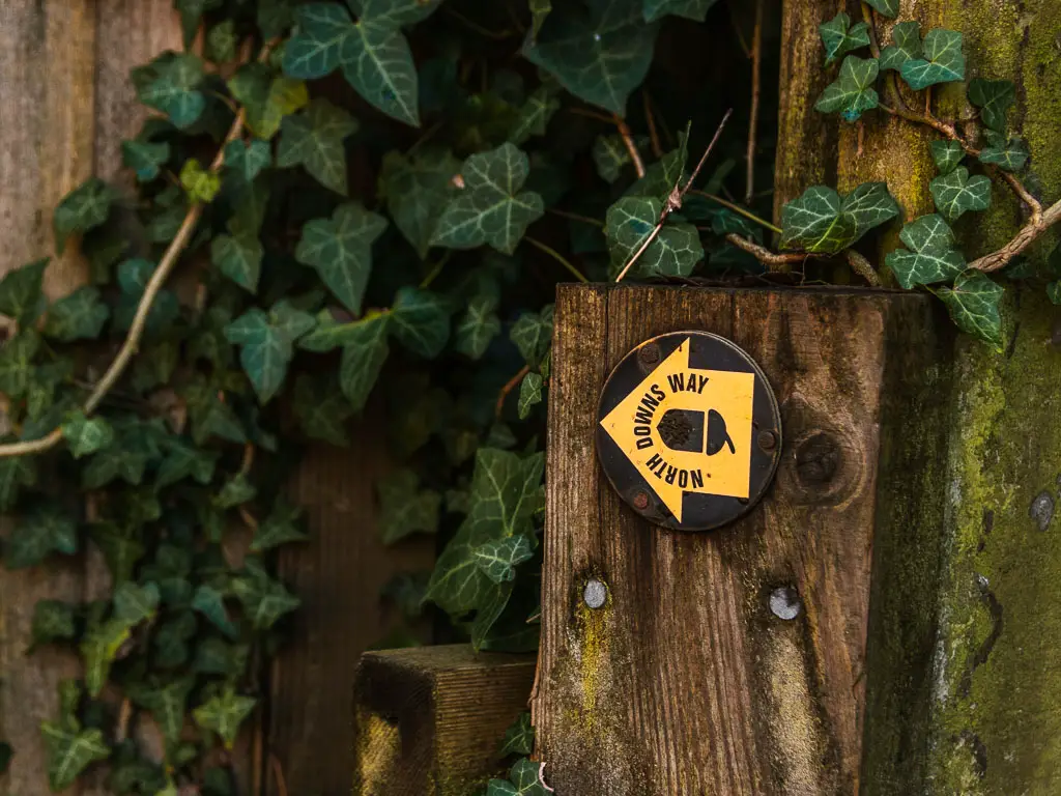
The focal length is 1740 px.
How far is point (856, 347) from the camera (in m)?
0.62
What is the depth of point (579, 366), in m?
0.69
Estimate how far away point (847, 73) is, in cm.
70.9
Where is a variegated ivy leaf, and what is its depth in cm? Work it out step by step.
Position in the image: (835, 217)
Opposite edges: (783, 231), (894, 201)
Span in the image = sqrt((894 - 783)**2 + (231 - 201)**2) = 115 px
Real span ~ 4.7 cm
Depth = focal length * real span / span in the image = 1740 * 4.7 / 115 = 71.1 cm
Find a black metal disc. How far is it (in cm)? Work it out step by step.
Position in the image: (688, 431)
Opposite edges: (672, 334), (705, 529)
Span in the image = sqrt((705 - 672)**2 + (529 - 334)**2) = 198 px
Real span ~ 7.4 cm
Depth = focal length * real span / span in the image = 1740 * 7.4 / 198 = 65.0 cm
